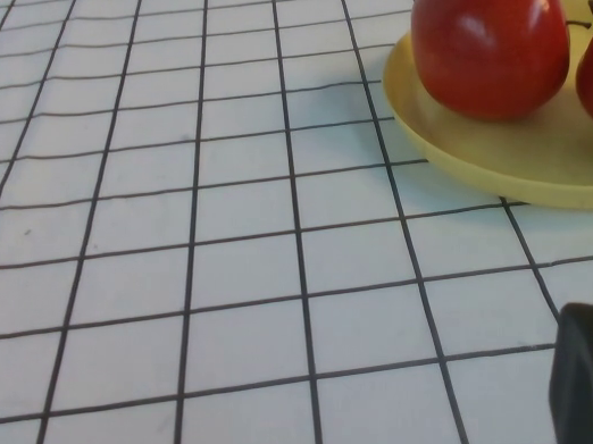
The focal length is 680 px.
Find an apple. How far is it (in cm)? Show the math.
Position in the image: (487, 30)
Opposite edges: (412, 48), (564, 22)
Apparent size = √((564 − 412)² + (48 − 22)²) = 154 px
Real size ≈ 7.1 cm
Distance = focal length × real size / apparent size = 680 × 7.1 / 154 = 31.4 cm
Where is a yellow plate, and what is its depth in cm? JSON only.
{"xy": [533, 166], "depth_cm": 33.1}
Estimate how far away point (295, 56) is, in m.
0.43
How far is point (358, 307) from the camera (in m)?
0.28
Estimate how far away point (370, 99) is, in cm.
38.4
